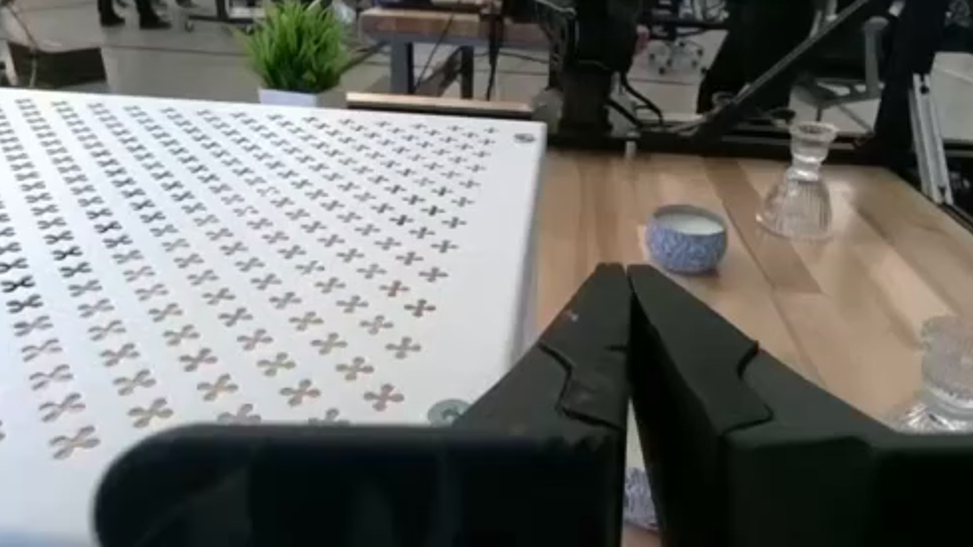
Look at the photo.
does the blue-patterned cup near (685, 229) fall within 20 centimetres of gripper tips
nope
